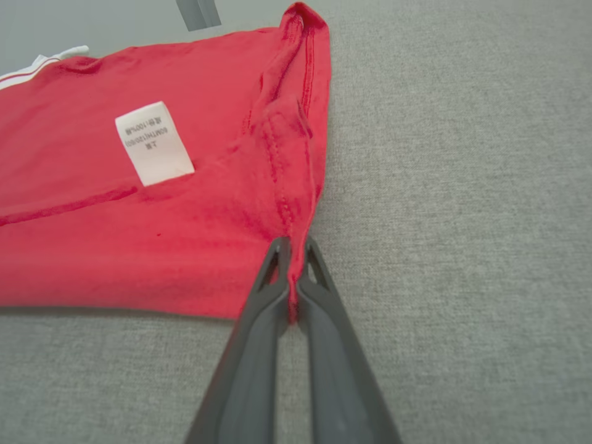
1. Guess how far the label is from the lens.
About 134 mm.
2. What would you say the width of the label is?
About 24 mm.
